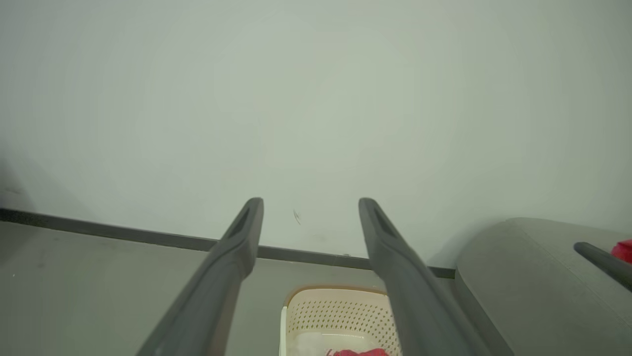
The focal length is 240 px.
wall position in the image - (316,99)
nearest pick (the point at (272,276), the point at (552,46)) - the point at (552,46)
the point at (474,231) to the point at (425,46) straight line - 585 mm
